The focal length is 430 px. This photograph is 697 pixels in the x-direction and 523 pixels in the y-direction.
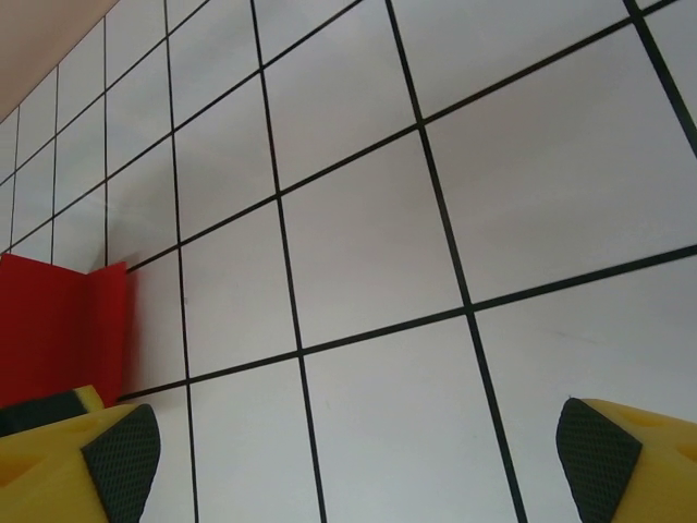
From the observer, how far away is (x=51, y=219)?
45.1 centimetres

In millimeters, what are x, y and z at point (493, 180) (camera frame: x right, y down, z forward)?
(68, -40, 201)

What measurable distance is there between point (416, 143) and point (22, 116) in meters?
0.562

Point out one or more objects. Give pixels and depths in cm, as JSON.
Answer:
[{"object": "red paper", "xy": [53, 327], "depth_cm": 33.2}]

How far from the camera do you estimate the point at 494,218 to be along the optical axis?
197 millimetres

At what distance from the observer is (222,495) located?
0.260 metres

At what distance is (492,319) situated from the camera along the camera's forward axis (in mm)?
191

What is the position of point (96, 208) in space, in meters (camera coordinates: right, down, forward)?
(-0.235, -0.054, 0.399)

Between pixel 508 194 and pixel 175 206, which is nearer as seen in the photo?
pixel 508 194

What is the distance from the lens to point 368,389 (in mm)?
218

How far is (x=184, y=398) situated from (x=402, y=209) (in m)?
0.196

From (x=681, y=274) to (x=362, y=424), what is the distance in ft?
0.497

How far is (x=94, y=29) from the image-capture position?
0.464 metres

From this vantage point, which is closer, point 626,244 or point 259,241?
point 626,244

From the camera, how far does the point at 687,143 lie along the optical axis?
0.162 m

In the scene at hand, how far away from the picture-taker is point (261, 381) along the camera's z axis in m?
0.257

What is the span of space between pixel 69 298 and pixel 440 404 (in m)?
0.313

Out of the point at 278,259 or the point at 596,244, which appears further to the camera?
the point at 278,259
